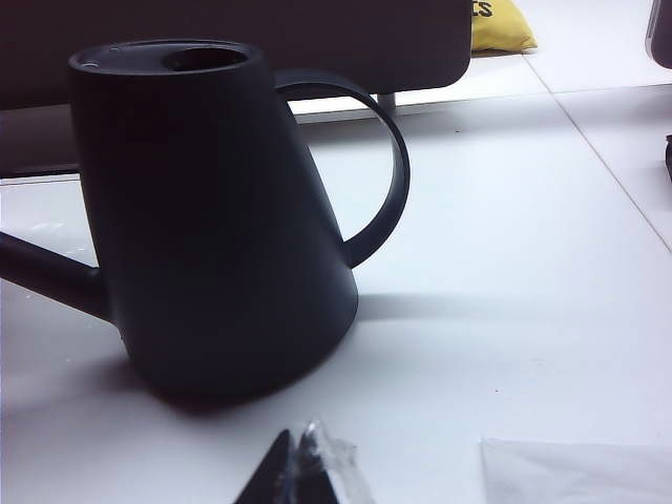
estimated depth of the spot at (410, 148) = 51 centimeters
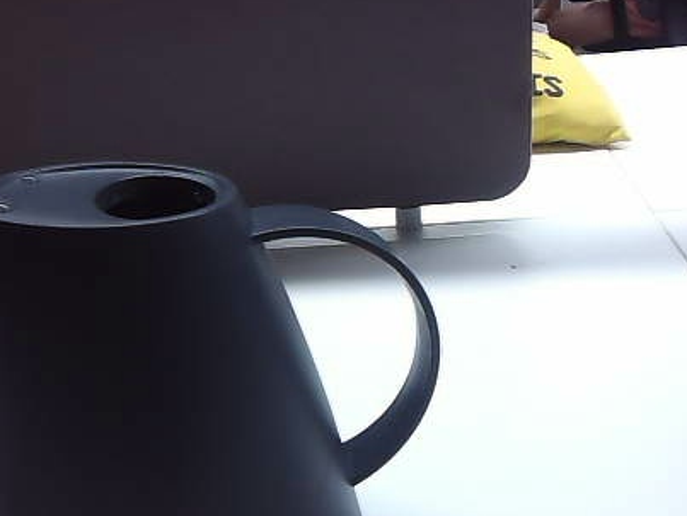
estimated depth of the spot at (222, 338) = 25 centimeters
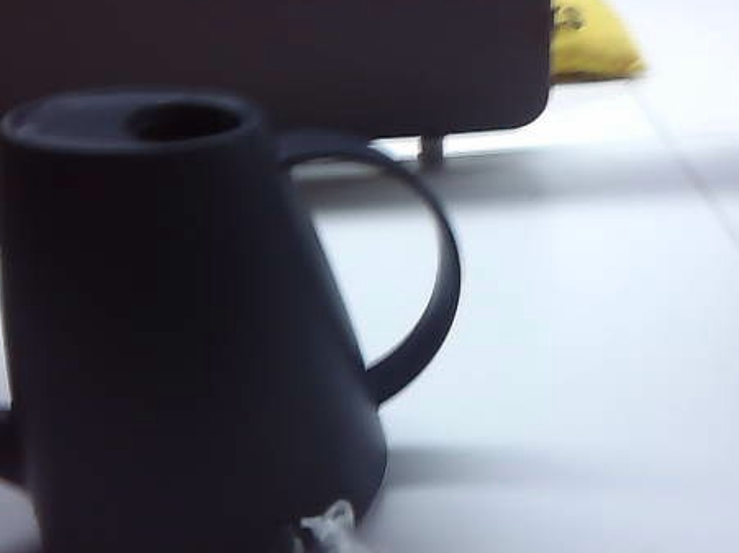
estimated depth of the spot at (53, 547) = 29 centimeters
